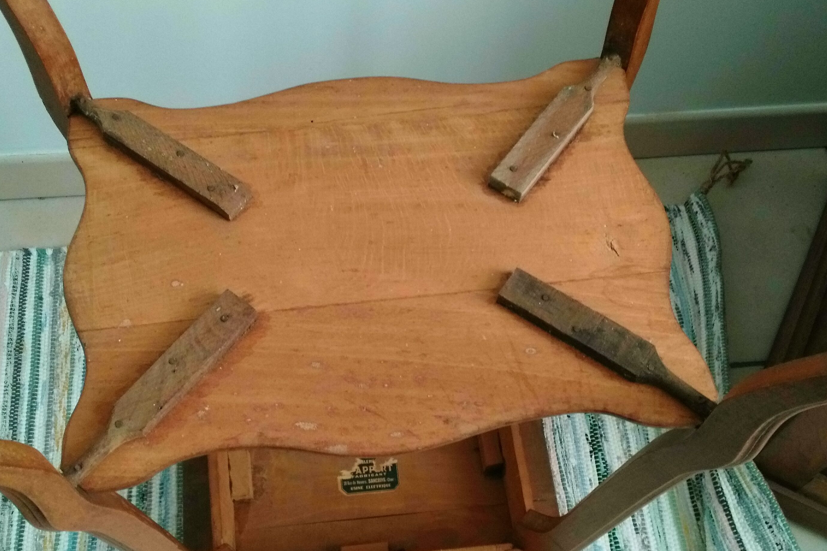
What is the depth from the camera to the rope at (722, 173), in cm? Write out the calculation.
Edges: (728, 151), (701, 193)
True span across the line of sight ≈ 6.3 cm
Span in pixels = √((728 - 701)² + (193 - 151)²) = 50 px
Focal length ≈ 1010 px
Distance = focal length · true span / span in pixels = 1010 · 6.3 / 50 = 127.3 cm
